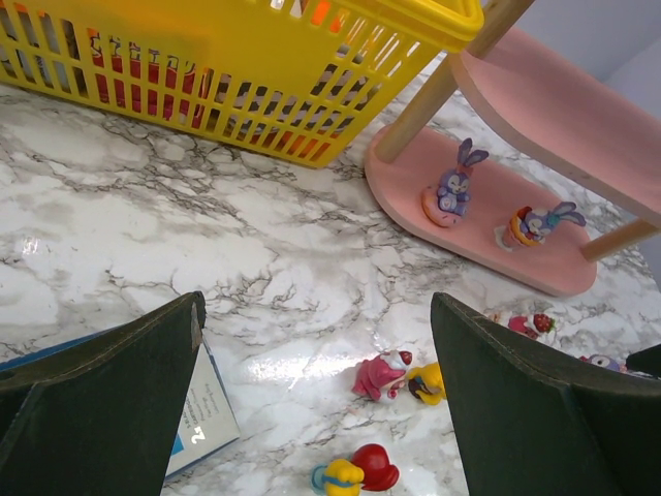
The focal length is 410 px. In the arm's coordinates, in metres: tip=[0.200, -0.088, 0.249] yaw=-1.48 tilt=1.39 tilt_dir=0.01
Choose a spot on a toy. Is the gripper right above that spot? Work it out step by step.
Toy: at (379, 377)
Going straight down, the gripper lands at: (217, 392)
Error right in the image ≈ 0.140 m
Error up in the image ≈ 0.020 m
Image right, in the arm's axes = (cos(yaw), sin(yaw)) = (cos(-1.48), sin(-1.48)) = (0.091, -0.996)
Image up, in the arm's axes = (-sin(yaw), cos(yaw)) = (0.996, 0.091)
Move = error right × image right + error up × image up = 0.140 × (0.091, -0.996) + 0.020 × (0.996, 0.091) = (0.033, -0.138) m
Goal = tip + move = (0.200, -0.088) + (0.033, -0.138) = (0.233, -0.226) m
Length of the move = √(0.033² + (-0.138)²) = 0.142 m
Lined up (within 0.02 m)? 0.142 ≥ 0.02, so no
